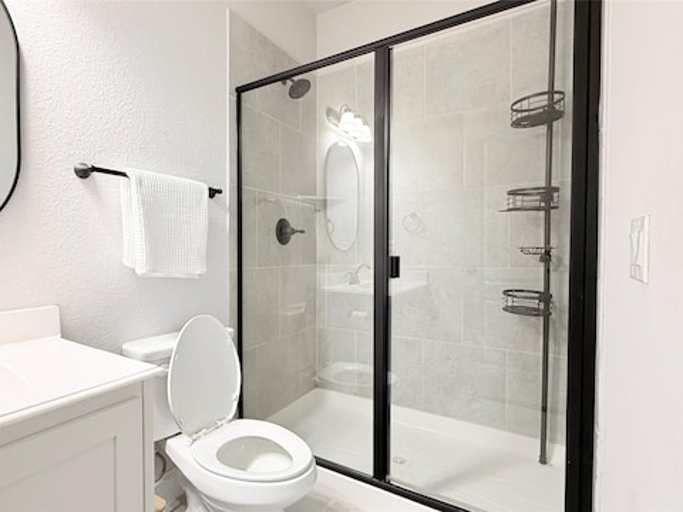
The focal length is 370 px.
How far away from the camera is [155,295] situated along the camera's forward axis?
1.43m

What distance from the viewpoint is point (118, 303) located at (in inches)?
51.0

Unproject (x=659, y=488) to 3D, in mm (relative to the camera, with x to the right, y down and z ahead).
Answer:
(468, 347, 611)

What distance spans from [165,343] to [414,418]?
4.36 ft

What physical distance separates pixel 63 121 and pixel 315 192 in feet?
4.02

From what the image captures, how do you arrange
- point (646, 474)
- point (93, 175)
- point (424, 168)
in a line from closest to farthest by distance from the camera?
point (646, 474)
point (93, 175)
point (424, 168)

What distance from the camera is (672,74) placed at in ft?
1.97

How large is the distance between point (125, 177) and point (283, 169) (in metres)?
0.90

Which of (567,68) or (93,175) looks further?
(567,68)

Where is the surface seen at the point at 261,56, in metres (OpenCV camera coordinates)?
(-0.45, -1.10, 2.01)

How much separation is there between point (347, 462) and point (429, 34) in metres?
1.87

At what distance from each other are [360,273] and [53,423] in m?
1.44

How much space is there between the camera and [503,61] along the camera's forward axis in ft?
5.63

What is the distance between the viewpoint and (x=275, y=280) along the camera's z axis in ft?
6.57

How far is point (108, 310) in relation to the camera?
126 centimetres

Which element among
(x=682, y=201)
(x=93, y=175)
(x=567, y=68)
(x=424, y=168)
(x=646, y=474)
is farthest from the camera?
(x=424, y=168)

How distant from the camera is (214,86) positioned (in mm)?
1718

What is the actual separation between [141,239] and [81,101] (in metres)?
0.50

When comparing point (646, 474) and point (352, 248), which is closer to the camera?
point (646, 474)

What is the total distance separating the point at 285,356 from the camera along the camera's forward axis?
6.84 feet

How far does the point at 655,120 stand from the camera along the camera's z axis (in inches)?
27.0

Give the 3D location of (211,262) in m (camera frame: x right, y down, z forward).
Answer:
(-0.63, 0.03, 1.72)

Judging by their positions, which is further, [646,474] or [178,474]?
[178,474]
